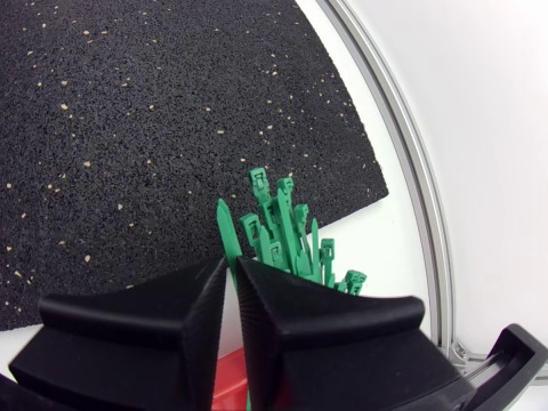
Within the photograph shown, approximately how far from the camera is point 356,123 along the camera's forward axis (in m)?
0.309

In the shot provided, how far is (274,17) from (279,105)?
0.150 m

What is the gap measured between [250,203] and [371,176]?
167 millimetres

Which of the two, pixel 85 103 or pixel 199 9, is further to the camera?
pixel 199 9

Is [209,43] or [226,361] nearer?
[226,361]

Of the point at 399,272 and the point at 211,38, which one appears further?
the point at 399,272

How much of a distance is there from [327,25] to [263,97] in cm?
25.0

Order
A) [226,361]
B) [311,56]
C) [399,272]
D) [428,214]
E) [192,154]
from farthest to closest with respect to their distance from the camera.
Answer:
[428,214] → [399,272] → [311,56] → [192,154] → [226,361]

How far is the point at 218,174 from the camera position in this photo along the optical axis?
0.209m

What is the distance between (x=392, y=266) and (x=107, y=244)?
32.9cm

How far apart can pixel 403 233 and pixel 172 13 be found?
1.349ft

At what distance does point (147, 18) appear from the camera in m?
0.196

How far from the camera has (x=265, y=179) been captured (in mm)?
136

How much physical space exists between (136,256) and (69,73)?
174 millimetres

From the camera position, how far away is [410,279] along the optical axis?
13.53 inches

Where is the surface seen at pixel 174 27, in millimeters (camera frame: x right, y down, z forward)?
(-97, -186, 209)

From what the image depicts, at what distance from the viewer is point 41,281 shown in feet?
0.413

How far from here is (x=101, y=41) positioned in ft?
0.554

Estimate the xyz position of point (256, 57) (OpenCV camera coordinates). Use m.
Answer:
(-0.015, -0.162, 0.252)

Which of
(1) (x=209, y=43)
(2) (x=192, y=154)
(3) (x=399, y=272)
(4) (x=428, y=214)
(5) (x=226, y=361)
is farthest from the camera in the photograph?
(4) (x=428, y=214)

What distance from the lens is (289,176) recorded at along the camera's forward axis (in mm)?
244

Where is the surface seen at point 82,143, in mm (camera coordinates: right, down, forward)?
(-146, -48, 156)

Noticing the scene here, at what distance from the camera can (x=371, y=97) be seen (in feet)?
1.208
